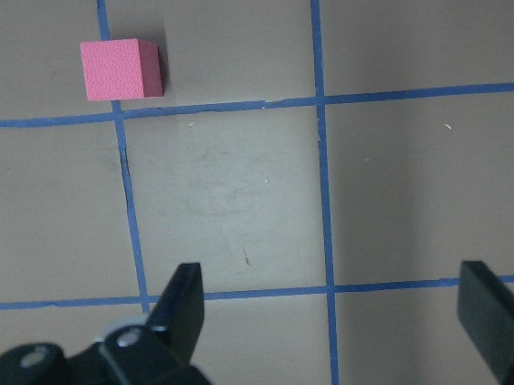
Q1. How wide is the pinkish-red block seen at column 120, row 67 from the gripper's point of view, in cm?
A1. roughly 7.6 centimetres

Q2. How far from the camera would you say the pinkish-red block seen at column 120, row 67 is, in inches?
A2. Maybe 17.2 inches.

